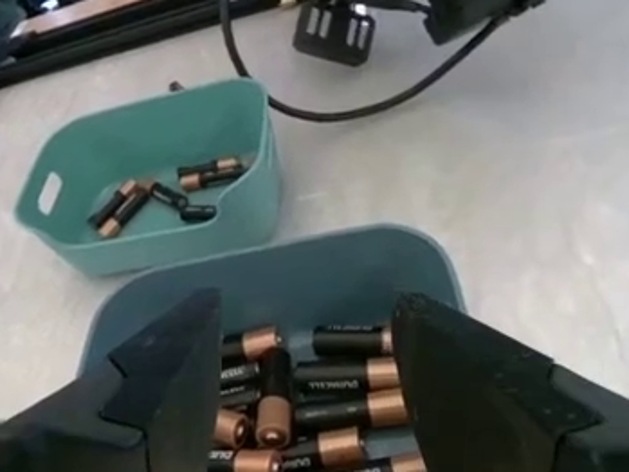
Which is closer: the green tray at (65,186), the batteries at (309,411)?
The batteries.
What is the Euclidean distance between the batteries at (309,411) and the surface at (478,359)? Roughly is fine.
18 centimetres.
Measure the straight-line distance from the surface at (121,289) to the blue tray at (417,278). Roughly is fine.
13 centimetres.
